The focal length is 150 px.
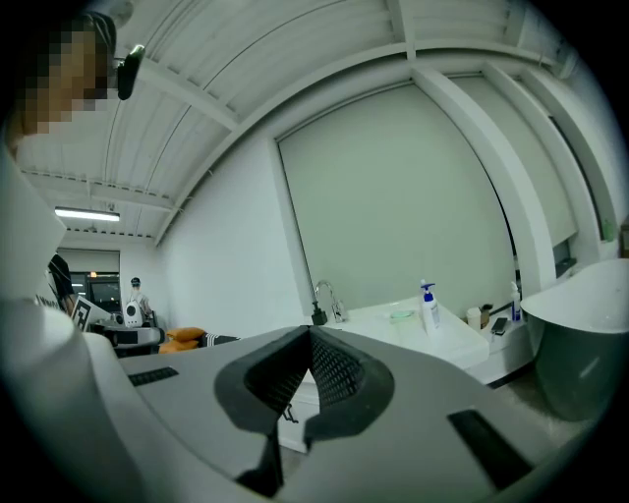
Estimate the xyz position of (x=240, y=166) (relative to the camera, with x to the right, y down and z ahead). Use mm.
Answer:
(-778, -926, 1364)

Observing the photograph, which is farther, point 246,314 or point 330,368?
point 246,314

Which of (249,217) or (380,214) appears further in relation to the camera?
(249,217)

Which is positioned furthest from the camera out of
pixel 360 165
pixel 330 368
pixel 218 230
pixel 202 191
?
pixel 202 191

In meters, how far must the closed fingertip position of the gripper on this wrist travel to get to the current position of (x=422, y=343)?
0.476

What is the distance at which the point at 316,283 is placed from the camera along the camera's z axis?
112.6cm

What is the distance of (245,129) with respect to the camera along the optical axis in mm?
1243

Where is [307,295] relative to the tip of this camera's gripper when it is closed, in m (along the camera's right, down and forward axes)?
(-0.038, 0.260, 0.970)

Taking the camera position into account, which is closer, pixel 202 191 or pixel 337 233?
pixel 337 233

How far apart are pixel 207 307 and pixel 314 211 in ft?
5.301

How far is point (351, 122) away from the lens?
1.061m

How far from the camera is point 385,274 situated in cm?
92.7

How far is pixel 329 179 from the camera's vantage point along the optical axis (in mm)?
1121

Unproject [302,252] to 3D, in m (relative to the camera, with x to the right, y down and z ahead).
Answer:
(-0.089, -0.001, 1.185)

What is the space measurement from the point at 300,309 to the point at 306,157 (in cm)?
128.7

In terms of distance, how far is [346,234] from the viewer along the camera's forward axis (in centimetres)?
104.9

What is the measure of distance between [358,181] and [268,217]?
0.741m

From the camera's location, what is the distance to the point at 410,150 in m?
0.862

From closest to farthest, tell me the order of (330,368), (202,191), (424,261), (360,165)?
(330,368) < (424,261) < (360,165) < (202,191)

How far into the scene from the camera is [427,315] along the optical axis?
397 millimetres

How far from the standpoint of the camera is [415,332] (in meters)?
0.436

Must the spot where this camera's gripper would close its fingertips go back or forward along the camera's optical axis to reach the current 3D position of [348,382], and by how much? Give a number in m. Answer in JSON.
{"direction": "back", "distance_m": 0.048}

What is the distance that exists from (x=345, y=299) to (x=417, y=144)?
4.236 feet

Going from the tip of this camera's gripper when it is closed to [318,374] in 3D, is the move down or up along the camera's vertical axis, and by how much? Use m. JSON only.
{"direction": "down", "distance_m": 0.029}

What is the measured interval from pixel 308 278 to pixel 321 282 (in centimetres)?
40.6

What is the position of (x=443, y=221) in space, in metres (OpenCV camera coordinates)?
(0.853, -0.207, 0.778)

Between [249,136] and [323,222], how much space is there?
1.394 m
